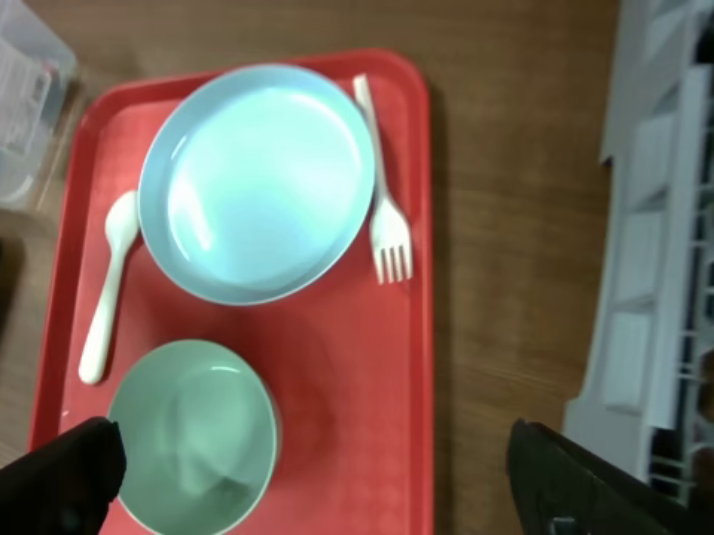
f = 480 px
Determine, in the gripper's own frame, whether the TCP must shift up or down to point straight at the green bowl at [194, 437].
down
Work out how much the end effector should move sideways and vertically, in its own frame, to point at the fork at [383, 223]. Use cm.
right by 4.5cm, down by 4.0cm
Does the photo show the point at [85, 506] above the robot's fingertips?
nope
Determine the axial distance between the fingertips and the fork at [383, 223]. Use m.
0.242m
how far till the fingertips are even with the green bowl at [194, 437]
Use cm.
19.0cm
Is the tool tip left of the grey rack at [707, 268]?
yep
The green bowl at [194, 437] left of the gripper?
yep
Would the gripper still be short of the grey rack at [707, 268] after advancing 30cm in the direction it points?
nope
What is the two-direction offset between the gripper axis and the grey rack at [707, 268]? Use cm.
right by 22.0cm, down by 4.2cm
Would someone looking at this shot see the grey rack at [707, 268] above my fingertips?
yep
